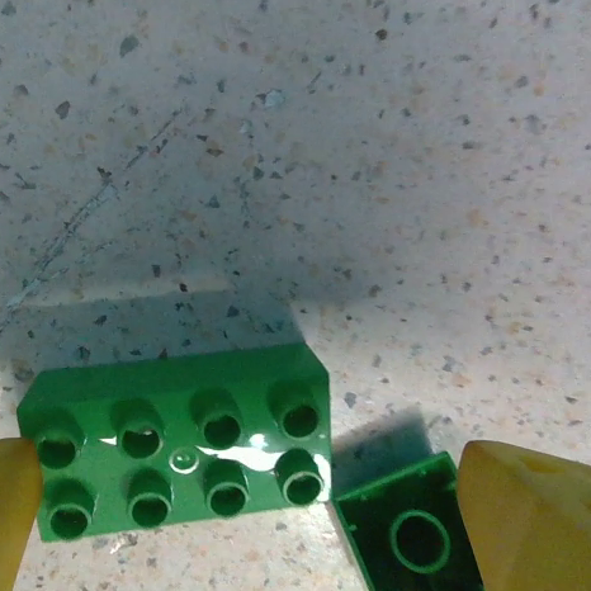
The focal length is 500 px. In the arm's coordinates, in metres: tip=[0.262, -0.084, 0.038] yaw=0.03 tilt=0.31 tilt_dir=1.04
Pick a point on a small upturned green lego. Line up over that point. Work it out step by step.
Small upturned green lego: pixel (412, 533)
Where the gripper would land: (239, 443)
Offset right in the picture ≈ 0.043 m
Offset up in the picture ≈ -0.031 m
Picture right, in the arm's axes = (cos(yaw), sin(yaw)) = (cos(0.03), sin(0.03)) = (1.000, 0.030)
Picture up, in the arm's axes = (-sin(yaw), cos(yaw)) = (-0.030, 1.000)
Move = offset right × picture right + offset up × picture up = 0.043 × (1.000, 0.030) + (-0.031) × (-0.030, 1.000) = (0.044, -0.030) m
Goal = tip + move = (0.262, -0.084) + (0.044, -0.030) = (0.306, -0.114) m
Distance to move = √(0.044² + (-0.030)²) = 0.053 m
Lined up already (within 0.02 m)? 0.053 ≥ 0.02, so no
